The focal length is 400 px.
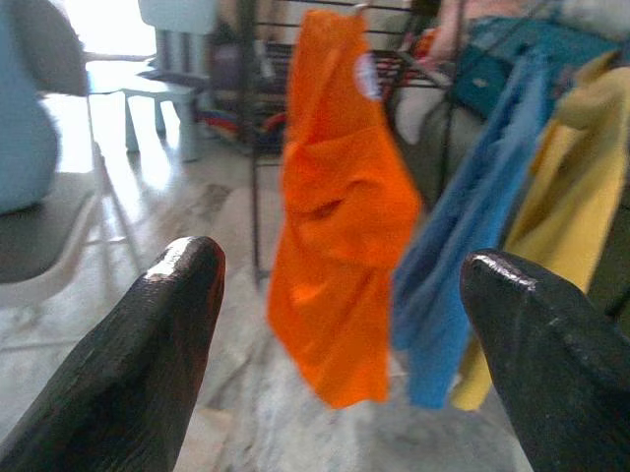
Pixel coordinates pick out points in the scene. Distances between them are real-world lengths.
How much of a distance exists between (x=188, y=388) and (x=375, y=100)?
44.9 centimetres

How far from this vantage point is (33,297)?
58.7 cm

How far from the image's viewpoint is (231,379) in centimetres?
92.0

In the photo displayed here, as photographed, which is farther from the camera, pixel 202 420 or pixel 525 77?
pixel 202 420

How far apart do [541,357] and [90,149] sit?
0.835m

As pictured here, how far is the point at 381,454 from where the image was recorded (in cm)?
83.0

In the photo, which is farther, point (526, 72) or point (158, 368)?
point (526, 72)

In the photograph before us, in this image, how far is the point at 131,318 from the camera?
0.064 metres

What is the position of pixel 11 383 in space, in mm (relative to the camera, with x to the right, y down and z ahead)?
(-643, 314, 834)

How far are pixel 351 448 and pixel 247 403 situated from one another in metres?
0.242

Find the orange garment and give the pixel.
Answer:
[340, 226]

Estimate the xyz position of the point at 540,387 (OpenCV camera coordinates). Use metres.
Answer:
(0.038, 0.027, 0.069)

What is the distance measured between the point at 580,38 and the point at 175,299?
120.1 cm

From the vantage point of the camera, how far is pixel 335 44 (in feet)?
1.619

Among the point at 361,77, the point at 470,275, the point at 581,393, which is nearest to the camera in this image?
the point at 581,393

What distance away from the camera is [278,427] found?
0.847 metres

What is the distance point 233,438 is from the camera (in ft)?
2.693

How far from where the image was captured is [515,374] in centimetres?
7.7
